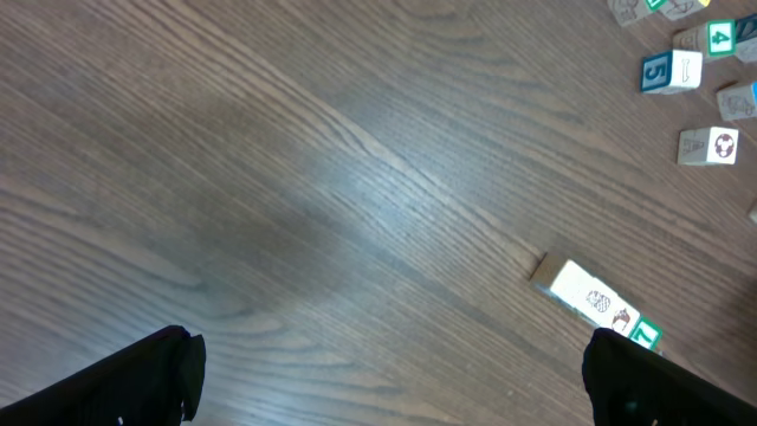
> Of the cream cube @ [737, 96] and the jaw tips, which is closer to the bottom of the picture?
The jaw tips
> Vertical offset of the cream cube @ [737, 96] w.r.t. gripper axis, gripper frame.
Up 15 millimetres
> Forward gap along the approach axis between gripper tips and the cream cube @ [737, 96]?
293 millimetres
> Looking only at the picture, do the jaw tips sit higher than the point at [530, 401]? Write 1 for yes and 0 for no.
1
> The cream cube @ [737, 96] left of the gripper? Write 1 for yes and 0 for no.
0
